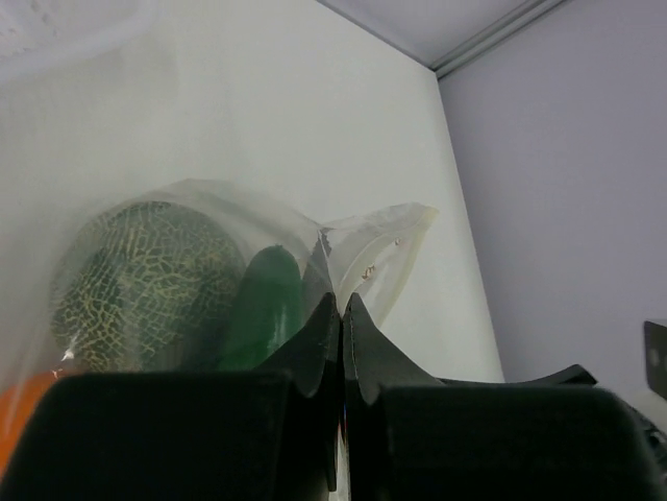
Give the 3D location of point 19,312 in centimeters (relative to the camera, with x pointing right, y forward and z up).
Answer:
(-20.8, 26.2, -4.0)

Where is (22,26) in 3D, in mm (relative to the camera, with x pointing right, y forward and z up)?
(-236, 301, 167)

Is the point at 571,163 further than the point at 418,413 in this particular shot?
Yes

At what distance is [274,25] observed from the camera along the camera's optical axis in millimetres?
504

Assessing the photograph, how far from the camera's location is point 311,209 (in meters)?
0.47

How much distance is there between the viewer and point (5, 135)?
0.28 m

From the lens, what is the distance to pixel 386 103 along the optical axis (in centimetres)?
63.6

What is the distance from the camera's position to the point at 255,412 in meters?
0.03

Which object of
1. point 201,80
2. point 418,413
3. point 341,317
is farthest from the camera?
point 201,80

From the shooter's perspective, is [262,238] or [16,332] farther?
[262,238]

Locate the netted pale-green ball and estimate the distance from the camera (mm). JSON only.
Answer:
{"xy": [146, 281], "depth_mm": 242}

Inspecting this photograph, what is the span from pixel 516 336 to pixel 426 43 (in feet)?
1.83

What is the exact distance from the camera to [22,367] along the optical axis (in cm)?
25.6

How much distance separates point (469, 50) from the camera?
771 millimetres

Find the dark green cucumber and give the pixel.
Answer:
(266, 303)

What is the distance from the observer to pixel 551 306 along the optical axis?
66.7 cm

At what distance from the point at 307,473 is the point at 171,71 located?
0.41 m

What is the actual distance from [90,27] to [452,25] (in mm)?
602

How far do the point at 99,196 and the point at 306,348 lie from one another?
0.29 metres
